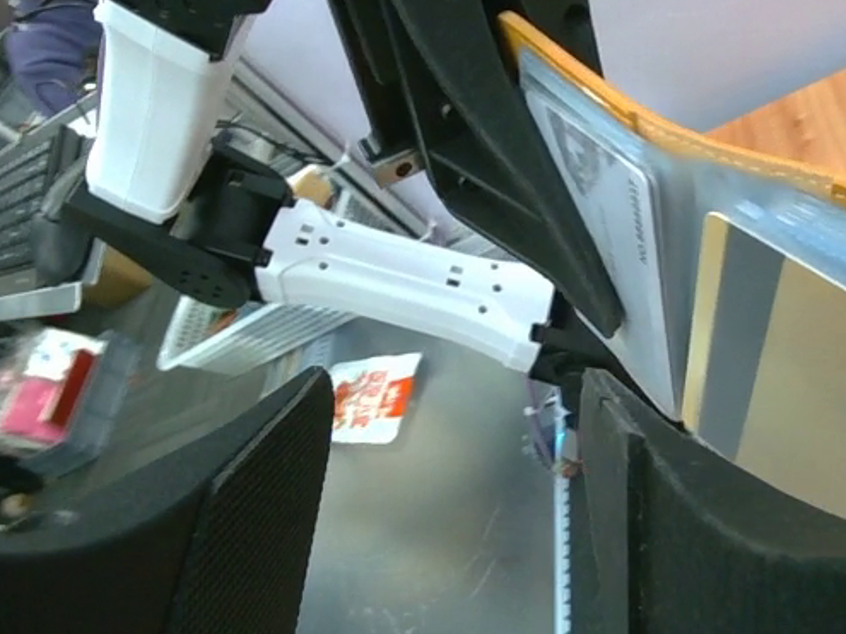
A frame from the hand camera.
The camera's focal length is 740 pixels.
Relative to the gripper, how far over to the left or right is the gold-grey card at pixel column 822, row 387 in cm? right: 6.8
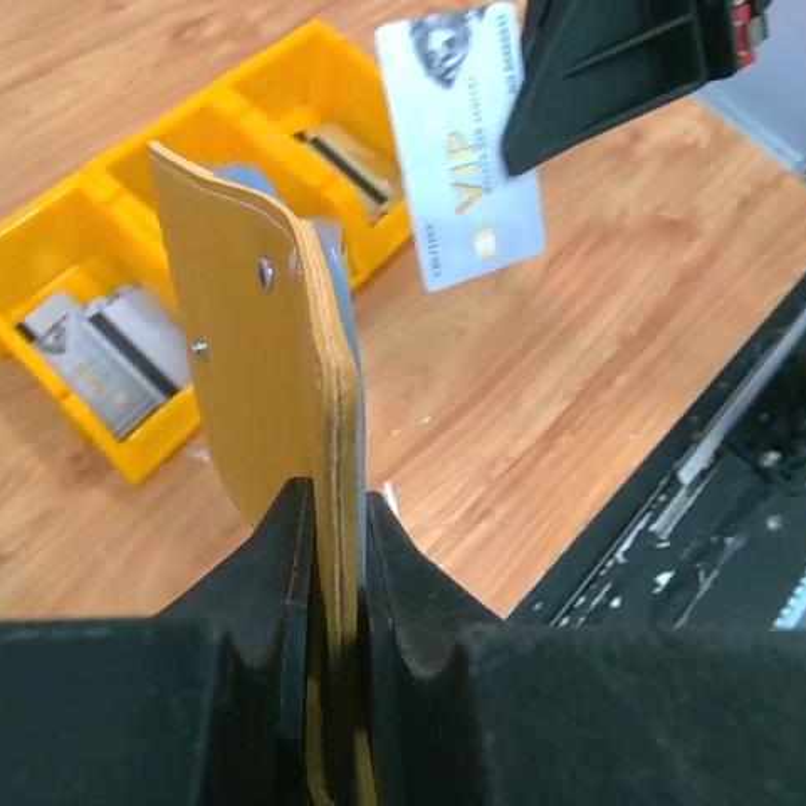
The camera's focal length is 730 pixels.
Relative to the gripper, how far over to the left or right is the credit card at pixel column 450, row 54 in cm? right: 3.1
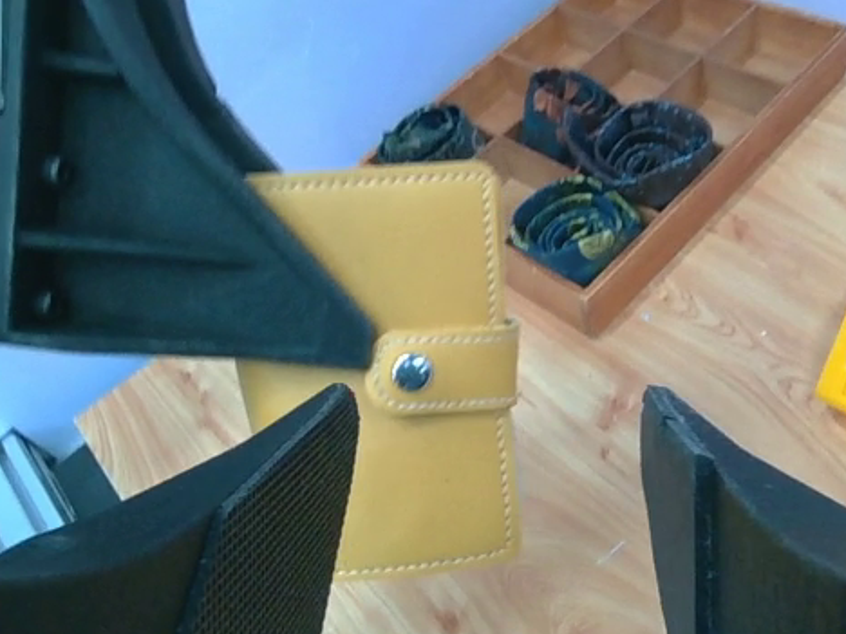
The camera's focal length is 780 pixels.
Relative to the gripper, how far over to the left or right is the card holder at pixel column 394, row 224 in cm? left: 2.7
